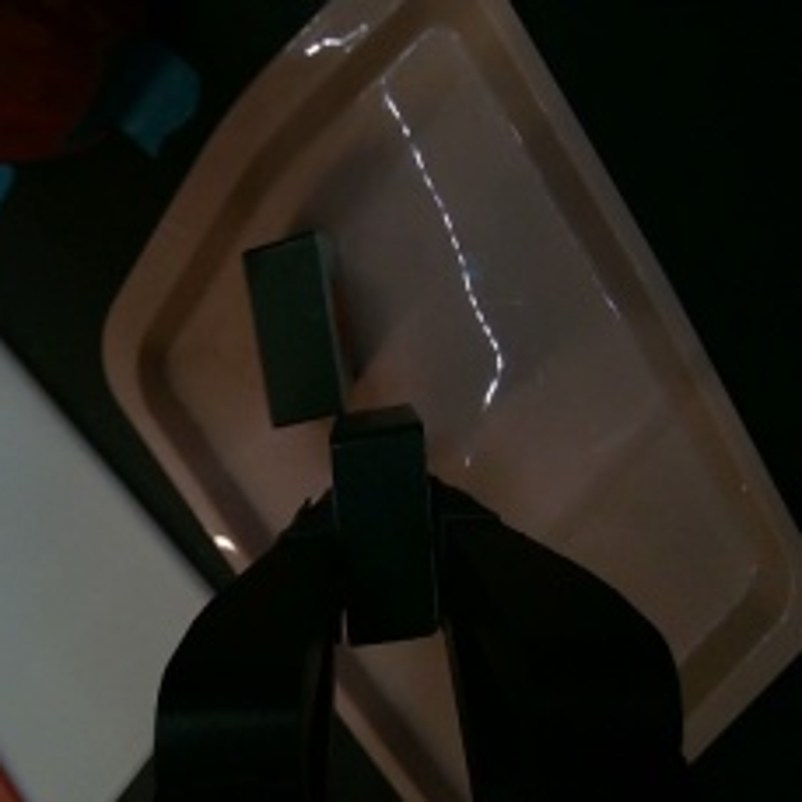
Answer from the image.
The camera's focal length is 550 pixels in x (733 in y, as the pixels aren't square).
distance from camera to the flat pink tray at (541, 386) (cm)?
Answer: Around 18.3 cm.
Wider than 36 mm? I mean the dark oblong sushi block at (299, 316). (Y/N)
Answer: N
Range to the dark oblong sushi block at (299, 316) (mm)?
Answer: The depth is 145 mm.
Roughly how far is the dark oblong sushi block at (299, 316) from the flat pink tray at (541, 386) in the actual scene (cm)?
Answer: 8.6 cm
